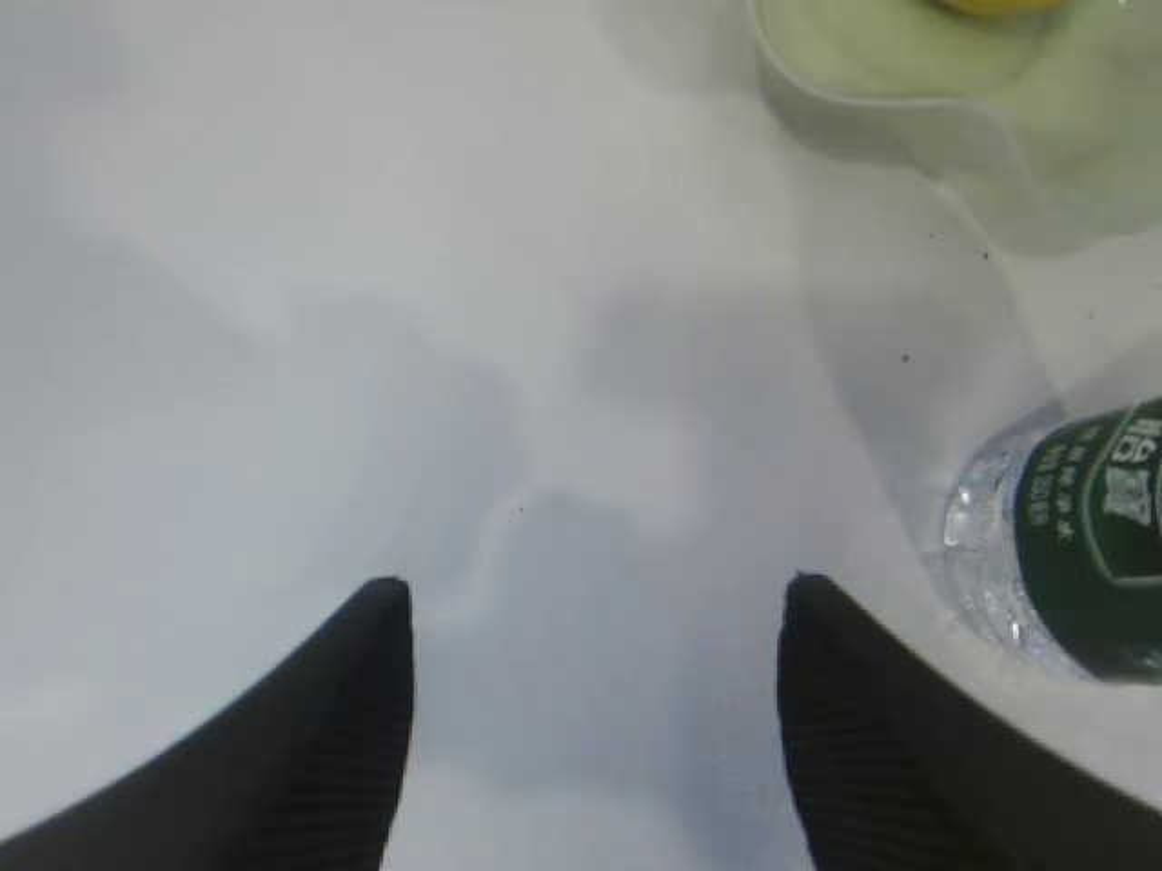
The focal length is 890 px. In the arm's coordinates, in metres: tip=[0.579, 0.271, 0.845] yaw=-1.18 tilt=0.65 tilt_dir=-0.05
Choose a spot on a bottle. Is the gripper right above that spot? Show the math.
Bottle: pixel (1050, 518)
Going straight down, the gripper lands at: (480, 624)
Gap right in the image ≈ 0.109 m
Gap up in the image ≈ 0.024 m
Image right, in the arm's axes = (cos(yaw), sin(yaw)) = (cos(-1.18), sin(-1.18)) = (0.381, -0.925)
Image up, in the arm's axes = (-sin(yaw), cos(yaw)) = (0.925, 0.381)
Move = gap right × image right + gap up × image up = 0.109 × (0.381, -0.925) + 0.024 × (0.925, 0.381) = (0.064, -0.092) m
Target = tip + move = (0.579, 0.271) + (0.064, -0.092) = (0.643, 0.179) m
Length of the move = √(0.064² + (-0.092)²) = 0.112 m
Lined up (within 0.02 m)? 0.112 ≥ 0.02, so no
